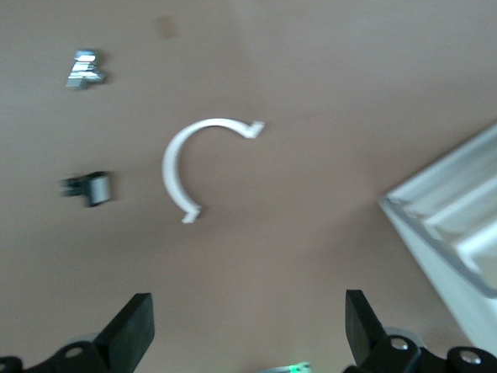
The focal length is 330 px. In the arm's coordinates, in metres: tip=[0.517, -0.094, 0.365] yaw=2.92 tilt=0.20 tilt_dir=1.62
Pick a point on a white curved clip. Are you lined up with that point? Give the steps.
White curved clip: at (249, 132)
Spot straight below the gripper: (252, 149)
Error right in the picture ≈ -0.003 m
Error up in the picture ≈ 0.029 m
Picture right, in the arm's axes = (cos(yaw), sin(yaw)) = (cos(2.92), sin(2.92)) = (-0.976, 0.220)
Picture up, in the arm's axes = (-sin(yaw), cos(yaw)) = (-0.220, -0.976)
Move = error right * picture right + error up * picture up = -0.003 * (-0.976, 0.220) + 0.029 * (-0.220, -0.976) = (-0.003, -0.029) m
New position = tip + move = (0.517, -0.094) + (-0.003, -0.029) = (0.514, -0.123) m
Distance to move = sqrt((-0.003)^2 + (-0.029)^2) = 0.029 m
Lined up (within 0.02 m)? 0.029 >= 0.02, so no
